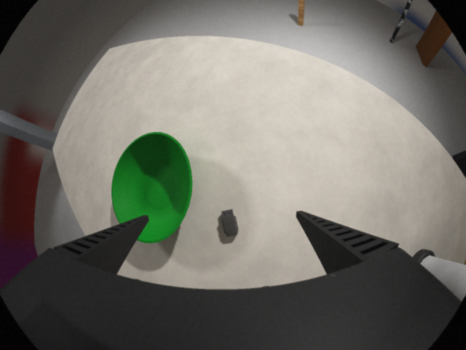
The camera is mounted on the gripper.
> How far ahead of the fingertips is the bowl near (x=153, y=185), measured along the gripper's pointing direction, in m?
It's 0.123 meters.
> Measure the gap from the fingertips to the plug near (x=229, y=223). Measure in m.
Approximately 0.087 meters.
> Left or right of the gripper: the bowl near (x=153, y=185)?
That's left.
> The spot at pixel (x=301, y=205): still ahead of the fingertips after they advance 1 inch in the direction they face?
yes
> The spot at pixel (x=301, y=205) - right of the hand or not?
yes
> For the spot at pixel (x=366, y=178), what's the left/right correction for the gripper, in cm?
Something like 19.1 centimeters right.
